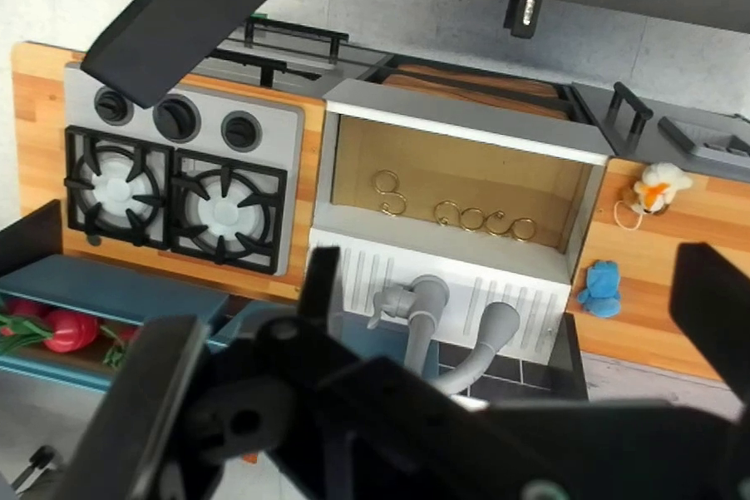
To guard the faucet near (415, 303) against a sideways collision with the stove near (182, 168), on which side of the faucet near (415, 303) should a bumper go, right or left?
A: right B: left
B: left
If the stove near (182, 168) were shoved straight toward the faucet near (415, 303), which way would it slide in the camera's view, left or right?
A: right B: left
A: right
